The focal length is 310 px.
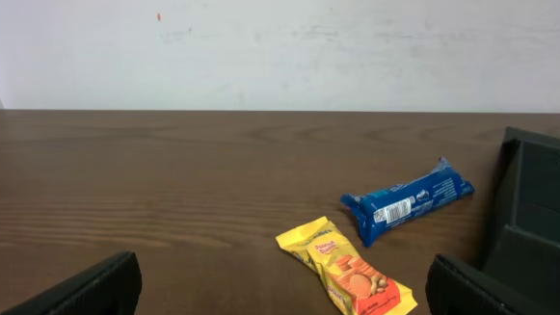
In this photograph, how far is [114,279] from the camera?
0.082 metres

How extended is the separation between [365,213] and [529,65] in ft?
1.637

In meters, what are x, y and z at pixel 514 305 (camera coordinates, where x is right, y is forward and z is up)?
(0.047, 0.062, -0.030)

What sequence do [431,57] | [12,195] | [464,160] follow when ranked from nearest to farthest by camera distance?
[12,195] < [464,160] < [431,57]

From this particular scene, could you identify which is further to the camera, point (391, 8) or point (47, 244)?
point (391, 8)

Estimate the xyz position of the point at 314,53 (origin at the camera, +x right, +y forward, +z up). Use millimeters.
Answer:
(61, 554, 184)

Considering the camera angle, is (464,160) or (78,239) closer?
(78,239)

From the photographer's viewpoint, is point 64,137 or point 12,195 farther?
point 64,137

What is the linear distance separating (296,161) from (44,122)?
45.0cm

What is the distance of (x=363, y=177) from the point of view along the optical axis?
41.3 cm

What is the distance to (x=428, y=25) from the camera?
1.741ft

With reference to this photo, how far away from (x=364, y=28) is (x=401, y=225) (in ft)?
1.166

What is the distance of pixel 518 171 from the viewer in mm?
284

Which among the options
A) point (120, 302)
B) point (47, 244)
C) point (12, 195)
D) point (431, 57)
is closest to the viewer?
point (120, 302)

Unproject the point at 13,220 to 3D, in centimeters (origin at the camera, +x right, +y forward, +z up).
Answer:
(-28.7, 33.4, -6.8)

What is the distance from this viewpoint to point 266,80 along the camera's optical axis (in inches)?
22.74

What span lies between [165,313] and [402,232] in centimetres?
23.8

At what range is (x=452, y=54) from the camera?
554 mm

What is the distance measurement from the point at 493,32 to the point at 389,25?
0.181 meters

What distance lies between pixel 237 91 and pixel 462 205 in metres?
0.411

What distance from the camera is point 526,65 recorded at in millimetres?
562

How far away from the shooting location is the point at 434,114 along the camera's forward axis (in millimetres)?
598

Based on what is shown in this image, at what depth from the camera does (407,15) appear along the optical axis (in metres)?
0.524
